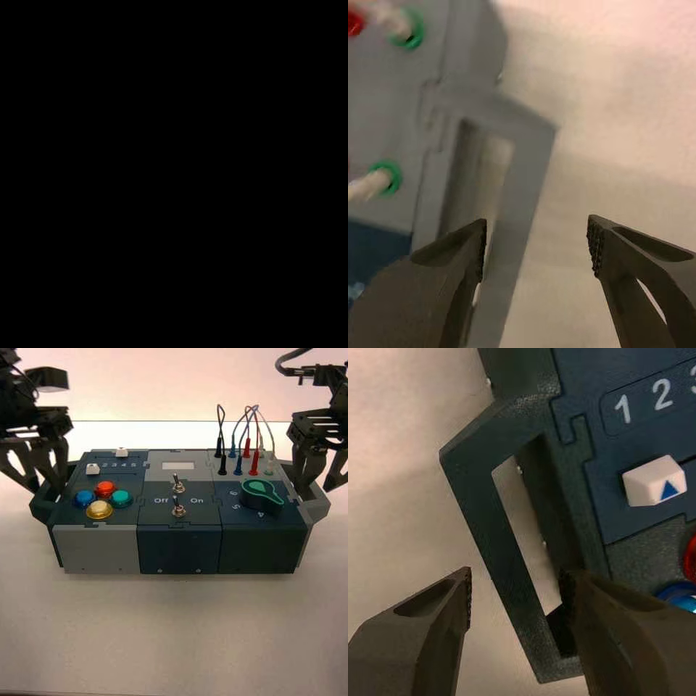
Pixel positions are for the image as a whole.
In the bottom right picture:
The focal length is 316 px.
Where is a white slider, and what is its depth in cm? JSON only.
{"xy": [654, 481], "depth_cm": 10.8}
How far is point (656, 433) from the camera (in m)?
0.116
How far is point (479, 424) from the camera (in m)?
0.111
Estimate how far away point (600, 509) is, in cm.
12.2
